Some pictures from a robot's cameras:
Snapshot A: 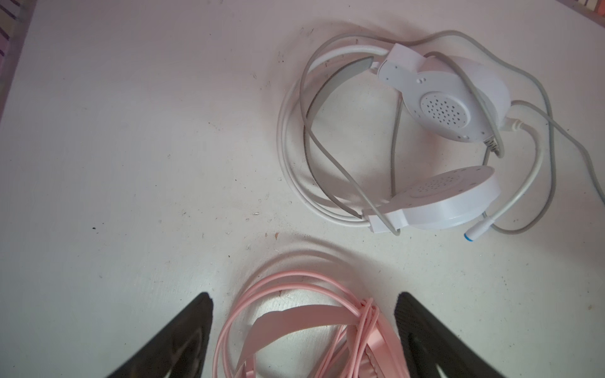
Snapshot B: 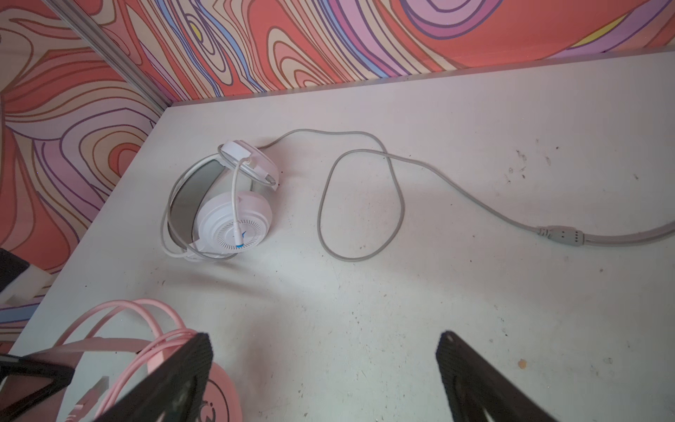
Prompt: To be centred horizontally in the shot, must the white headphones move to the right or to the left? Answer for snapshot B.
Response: Right

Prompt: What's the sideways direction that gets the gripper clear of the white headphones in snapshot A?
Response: Left

